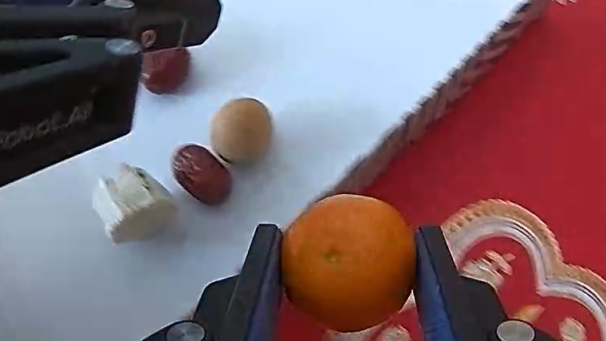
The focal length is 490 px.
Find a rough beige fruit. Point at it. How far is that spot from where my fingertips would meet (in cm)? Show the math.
Where the fingertips would meet: at (342, 252), depth ~ 12.9 cm
Rough beige fruit: at (244, 123), depth ~ 19.7 cm
Forward = object depth - fingertip depth = 19.7 - 12.9 = 6.8 cm
Right of the fingertips ~ -3.9 cm
Down from the fingertips ~ -3.4 cm
Straight-line distance = sqrt(forward**2 + right**2 + down**2) = sqrt(6.8**2 + (-3.9)**2 + (-3.4)**2) = 8.5 cm
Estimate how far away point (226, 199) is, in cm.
20.1
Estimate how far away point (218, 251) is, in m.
0.188
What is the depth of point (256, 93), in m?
0.232
